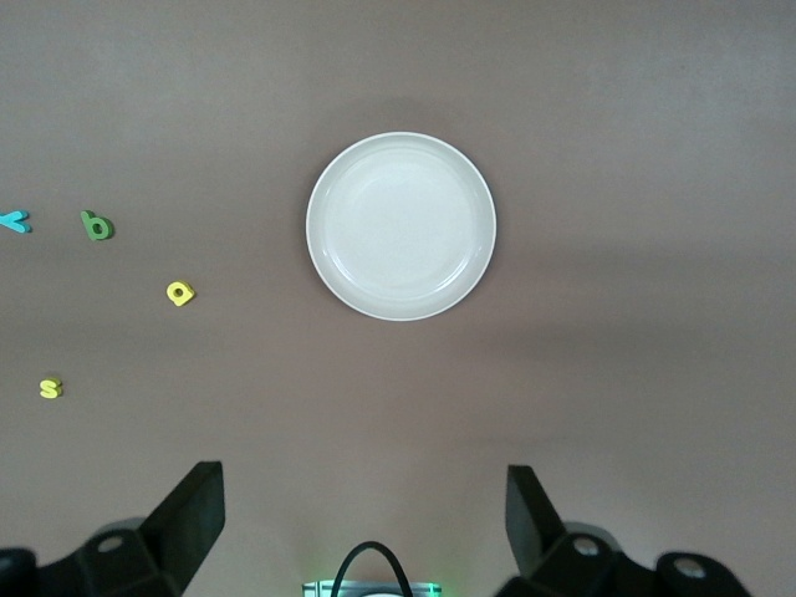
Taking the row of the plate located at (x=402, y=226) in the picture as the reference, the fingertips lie below it.
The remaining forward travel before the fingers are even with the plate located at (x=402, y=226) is 37.1 cm.
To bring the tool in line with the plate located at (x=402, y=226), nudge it right.
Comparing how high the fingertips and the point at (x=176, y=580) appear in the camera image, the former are higher.
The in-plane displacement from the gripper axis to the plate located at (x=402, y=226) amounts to 1.6 cm right and 9.7 cm up.
